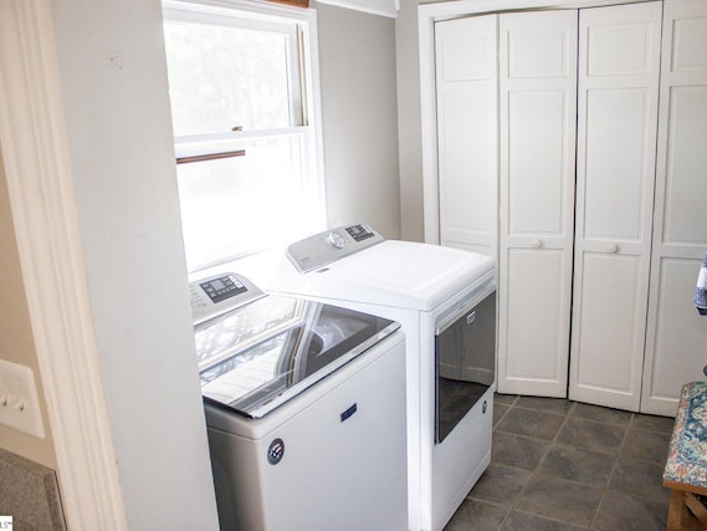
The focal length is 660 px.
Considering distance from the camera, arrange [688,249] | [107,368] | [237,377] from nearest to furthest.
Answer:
[107,368] → [237,377] → [688,249]

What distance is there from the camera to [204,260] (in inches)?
98.3

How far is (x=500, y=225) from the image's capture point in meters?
3.37

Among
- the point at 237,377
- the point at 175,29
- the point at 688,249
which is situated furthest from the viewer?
the point at 688,249

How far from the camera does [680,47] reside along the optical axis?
2880 millimetres

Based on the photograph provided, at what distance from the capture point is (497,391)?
361 cm

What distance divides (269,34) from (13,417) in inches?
76.8

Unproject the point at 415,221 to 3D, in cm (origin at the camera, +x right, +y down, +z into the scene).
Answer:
(33, -23, 357)

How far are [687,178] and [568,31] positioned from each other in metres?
0.87

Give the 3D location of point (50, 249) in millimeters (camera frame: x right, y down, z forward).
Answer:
(-422, -22, 930)

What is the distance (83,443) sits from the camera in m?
1.01

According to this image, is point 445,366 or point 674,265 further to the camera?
point 674,265

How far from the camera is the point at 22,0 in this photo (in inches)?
33.6

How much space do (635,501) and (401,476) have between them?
1.15 meters

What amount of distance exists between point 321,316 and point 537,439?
160cm

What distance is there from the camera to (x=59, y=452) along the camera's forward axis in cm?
103

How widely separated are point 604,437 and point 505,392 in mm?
589

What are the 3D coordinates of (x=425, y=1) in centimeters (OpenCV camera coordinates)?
(35, -129, 325)

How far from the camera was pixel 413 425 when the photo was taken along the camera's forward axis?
2.34m

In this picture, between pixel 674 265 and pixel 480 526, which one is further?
pixel 674 265

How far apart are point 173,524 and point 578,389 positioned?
108 inches

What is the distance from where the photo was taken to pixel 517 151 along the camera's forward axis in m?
3.27

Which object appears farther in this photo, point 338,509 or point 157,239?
point 338,509
